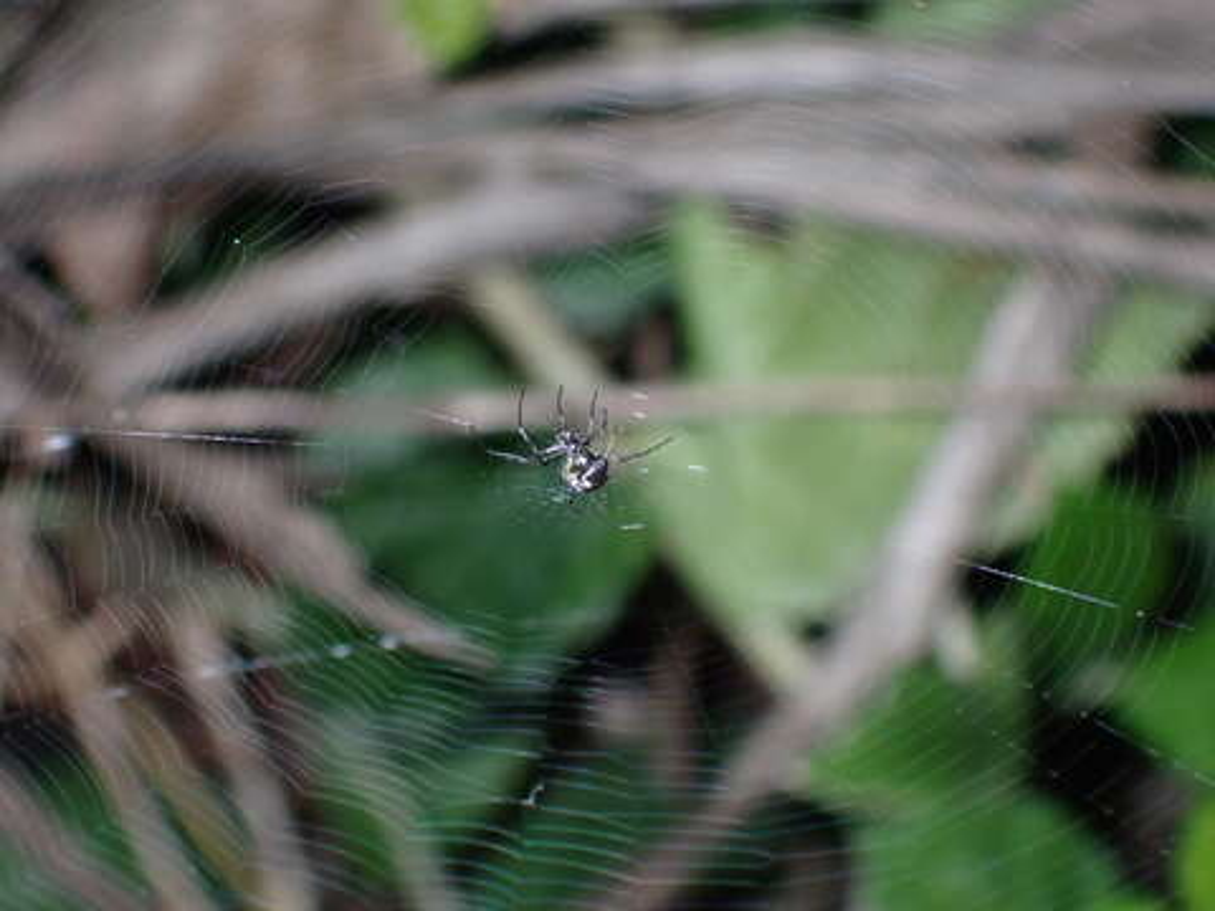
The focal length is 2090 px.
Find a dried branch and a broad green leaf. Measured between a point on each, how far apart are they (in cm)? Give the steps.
Dried branch: at (355, 279), depth ≈ 23.8 cm
Broad green leaf: at (1092, 585), depth ≈ 21.2 cm
Gap across the image ≈ 8.5 cm
Depth gap = 23.8 − 21.2 = 2.6 cm
Distance = √(gap across the image² + depth gap²) = √(8.5² + 2.6²) = 8.9 cm
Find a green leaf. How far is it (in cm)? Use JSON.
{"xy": [806, 469], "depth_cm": 22.4}
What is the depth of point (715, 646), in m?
0.23
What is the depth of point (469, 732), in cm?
22.6
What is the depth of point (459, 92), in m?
0.24
